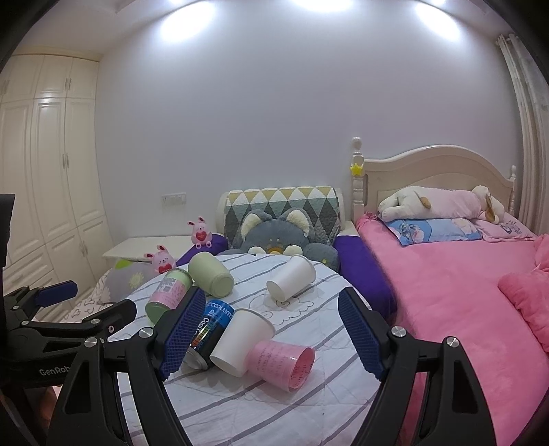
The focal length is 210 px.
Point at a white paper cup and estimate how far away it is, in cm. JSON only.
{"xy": [298, 273], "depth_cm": 41.2}
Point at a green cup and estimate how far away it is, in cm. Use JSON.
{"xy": [208, 273], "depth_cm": 43.2}
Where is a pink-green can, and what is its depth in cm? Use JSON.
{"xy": [176, 282], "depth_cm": 39.5}
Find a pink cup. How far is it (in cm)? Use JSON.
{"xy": [283, 364], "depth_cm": 21.4}
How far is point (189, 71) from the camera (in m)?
1.081
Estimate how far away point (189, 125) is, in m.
1.232
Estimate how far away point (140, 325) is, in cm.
34.3
